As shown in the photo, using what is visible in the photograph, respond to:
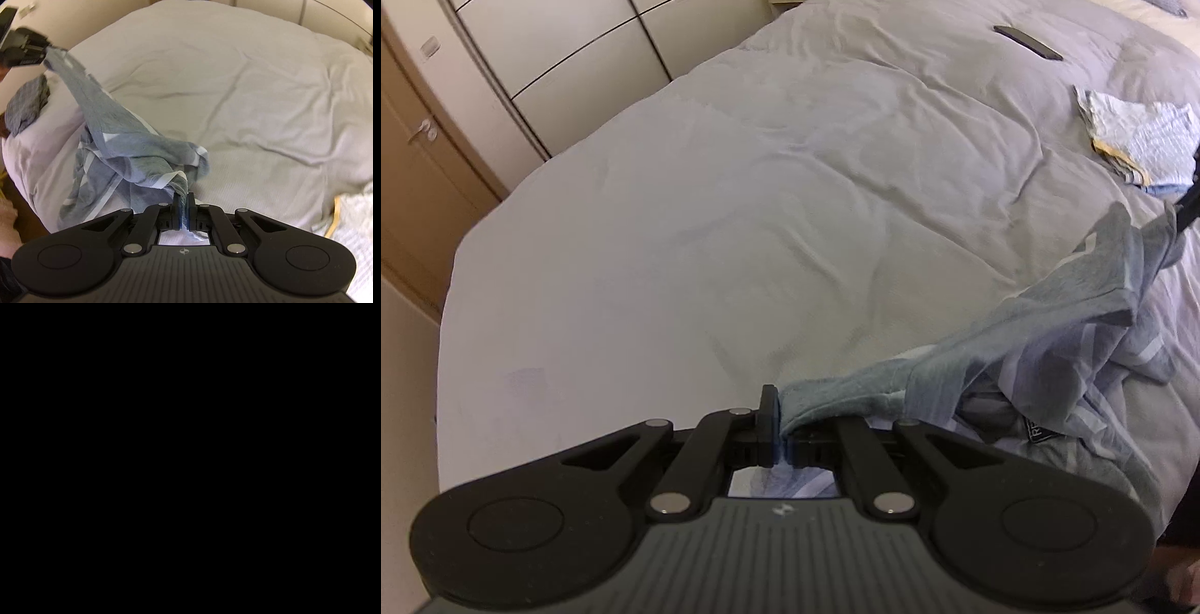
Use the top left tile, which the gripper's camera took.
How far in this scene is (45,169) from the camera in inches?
11.67

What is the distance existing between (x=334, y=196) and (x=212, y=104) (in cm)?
29.8

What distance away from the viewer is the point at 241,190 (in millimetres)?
254

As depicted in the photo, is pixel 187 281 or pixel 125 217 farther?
pixel 125 217

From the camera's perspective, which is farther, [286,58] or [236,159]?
[286,58]

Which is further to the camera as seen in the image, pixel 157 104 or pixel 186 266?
pixel 157 104

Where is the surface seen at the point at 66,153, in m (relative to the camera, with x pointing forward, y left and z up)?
(0.313, 0.269, 0.017)

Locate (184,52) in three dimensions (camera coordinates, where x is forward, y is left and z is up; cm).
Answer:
(43.2, 1.2, 31.0)

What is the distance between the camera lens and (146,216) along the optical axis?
8.2 cm

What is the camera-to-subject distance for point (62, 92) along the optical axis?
1.319 ft

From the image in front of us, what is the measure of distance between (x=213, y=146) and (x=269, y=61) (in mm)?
335

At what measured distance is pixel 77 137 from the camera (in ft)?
1.074

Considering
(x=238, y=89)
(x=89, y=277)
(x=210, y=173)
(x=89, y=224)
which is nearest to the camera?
(x=89, y=277)

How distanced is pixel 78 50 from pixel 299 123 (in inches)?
32.88

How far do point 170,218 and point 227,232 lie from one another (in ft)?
0.128

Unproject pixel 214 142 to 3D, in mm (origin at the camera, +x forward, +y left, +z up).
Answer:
(301, -46, 32)

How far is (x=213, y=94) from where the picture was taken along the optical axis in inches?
14.01

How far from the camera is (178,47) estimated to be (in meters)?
0.447

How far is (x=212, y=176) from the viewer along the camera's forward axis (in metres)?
0.270

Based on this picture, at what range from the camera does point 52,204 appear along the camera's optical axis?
26.4 centimetres

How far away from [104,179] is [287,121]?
0.360 metres

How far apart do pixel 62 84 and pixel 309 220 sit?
0.731 metres

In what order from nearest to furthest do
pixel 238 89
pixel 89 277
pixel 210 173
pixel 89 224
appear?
1. pixel 89 277
2. pixel 89 224
3. pixel 210 173
4. pixel 238 89
